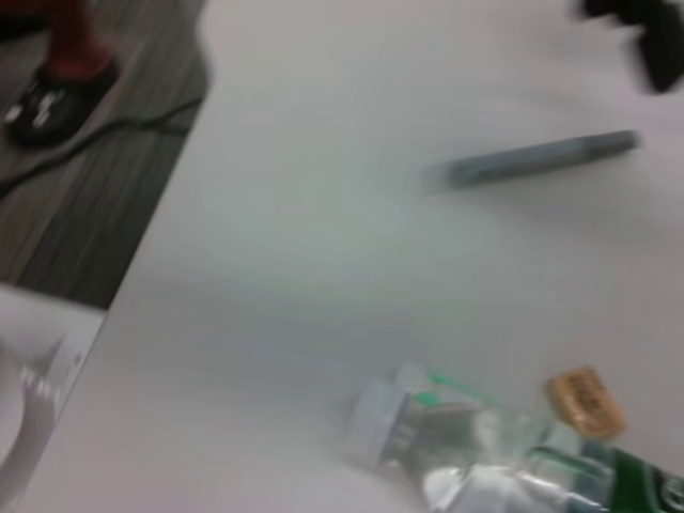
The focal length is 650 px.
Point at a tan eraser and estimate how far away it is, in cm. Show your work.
Position in the image: (580, 398)
Edges: (565, 418), (607, 392)
Size in pixels = sqrt((607 - 565)^2 + (418 - 392)^2) = 49 px
True size: about 2.3 cm
Depth = focal length * true size / size in pixels = 650 * 2.3 / 49 = 30.5 cm
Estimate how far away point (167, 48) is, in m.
1.480
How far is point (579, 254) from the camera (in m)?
0.350
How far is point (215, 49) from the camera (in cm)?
40.7
